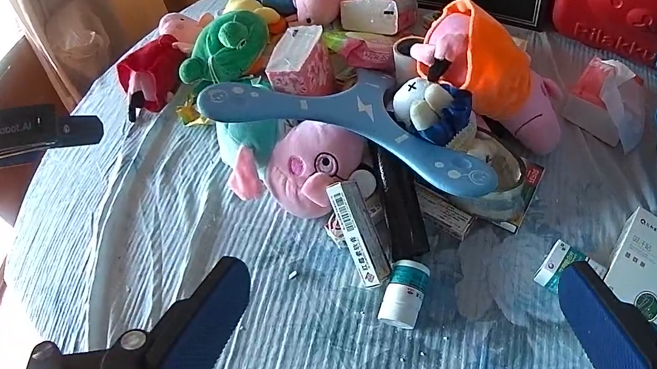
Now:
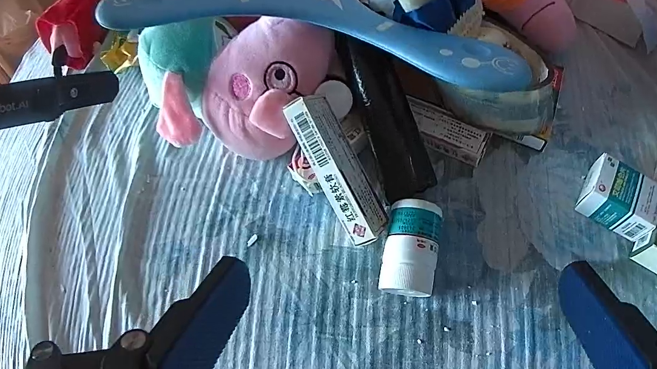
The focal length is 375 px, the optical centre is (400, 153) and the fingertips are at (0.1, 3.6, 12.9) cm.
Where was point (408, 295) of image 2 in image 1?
[398, 326]
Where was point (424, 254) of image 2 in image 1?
[411, 299]
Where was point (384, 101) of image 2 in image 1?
[398, 188]
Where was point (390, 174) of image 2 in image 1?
[397, 240]
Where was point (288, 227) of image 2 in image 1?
[319, 269]
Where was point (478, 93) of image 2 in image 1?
[458, 195]
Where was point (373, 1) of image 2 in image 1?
[397, 113]
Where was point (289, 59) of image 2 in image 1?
[333, 151]
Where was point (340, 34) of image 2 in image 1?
[369, 139]
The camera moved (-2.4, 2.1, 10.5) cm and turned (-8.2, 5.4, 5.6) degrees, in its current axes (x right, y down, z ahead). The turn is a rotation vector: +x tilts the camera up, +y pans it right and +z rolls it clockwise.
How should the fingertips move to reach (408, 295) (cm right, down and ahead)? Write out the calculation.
In image 1: (398, 326)
Lens distortion: too large to triangulate
Depth by eye: about 23.2 cm
Right of the camera: about 0.5 cm
Down from the camera: about 9.2 cm
Offset = (right, down, depth) - fingertips = (0.5, 9.2, 23.2) - (0.1, 3.6, 12.9) = (0.4, 5.6, 10.3) cm
Is that point where the fingertips would close? no
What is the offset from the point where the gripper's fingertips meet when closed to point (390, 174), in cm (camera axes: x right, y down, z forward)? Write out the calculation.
In image 1: (397, 240)
Lens distortion: small
Without the rotation = (397, 240) rotated by (8.2, -5.4, -5.6) degrees = (368, 187)
Disparity in x = 368 - 390 = -22 px
Pixels from centre = 368 - 400 = -32 px
Depth = (focal length * move right - pixels from centre * move ahead) / disparity = (375 * (-2.4) - (-32) * 10.5) / (-22) = (-900 - (-336)) / (-22) = -564 / (-22) = 25.6 cm
Right of the camera = (x - centre x) * depth / focal length = (390 - 400) * 25.6 / 375 = -0.7 cm
Down from the camera = (y - centre y) * depth / focal length = (174 - 153) * 25.6 / 375 = 1.4 cm
Offset = (right, down, depth) - fingertips = (-0.7, 1.4, 25.6) - (0.1, 3.6, 12.9) = (-0.8, -2.2, 12.7) cm
Is that point where the fingertips would close? no
